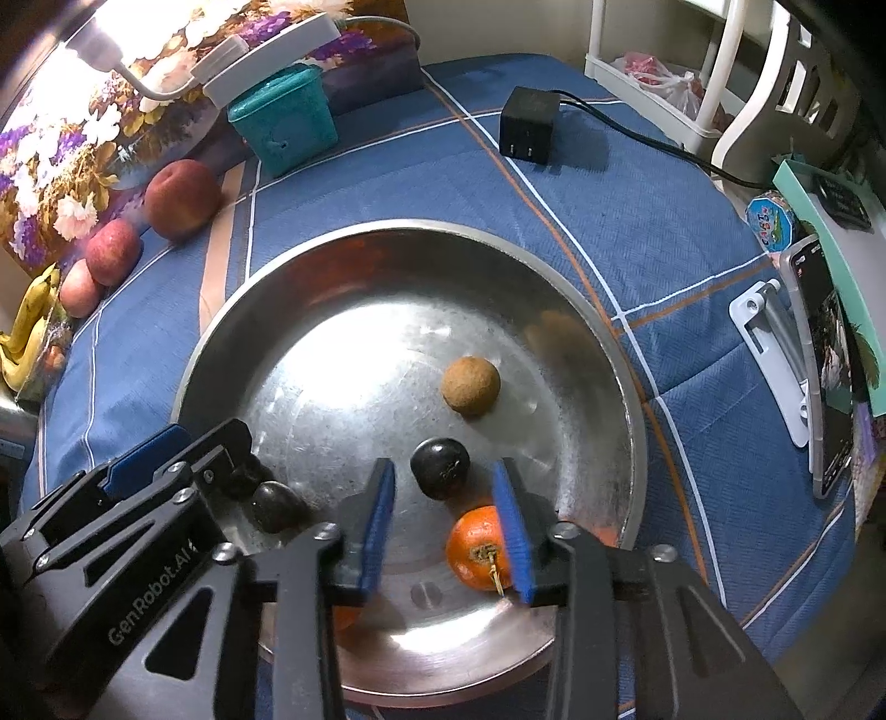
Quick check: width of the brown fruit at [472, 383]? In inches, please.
1.0
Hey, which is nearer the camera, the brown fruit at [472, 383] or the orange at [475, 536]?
orange
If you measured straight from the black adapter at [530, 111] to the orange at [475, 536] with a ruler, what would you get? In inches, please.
10.0
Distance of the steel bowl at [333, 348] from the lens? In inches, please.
6.9
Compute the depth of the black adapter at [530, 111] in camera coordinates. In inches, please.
6.8
